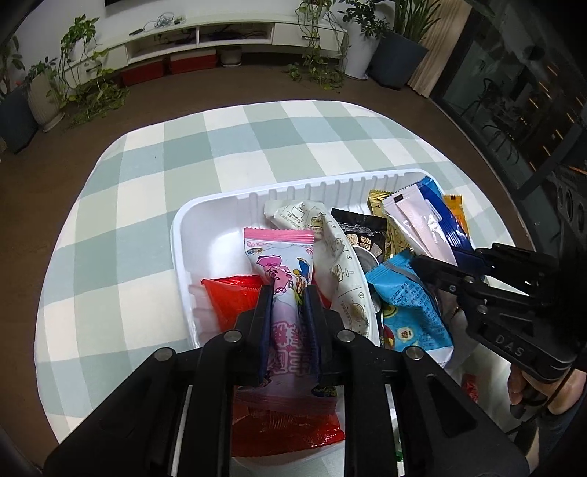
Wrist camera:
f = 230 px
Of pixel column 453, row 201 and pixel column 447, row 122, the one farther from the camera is pixel column 447, row 122.
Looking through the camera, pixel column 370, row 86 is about 1.533 metres away.
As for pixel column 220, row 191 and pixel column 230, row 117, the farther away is pixel column 230, row 117.
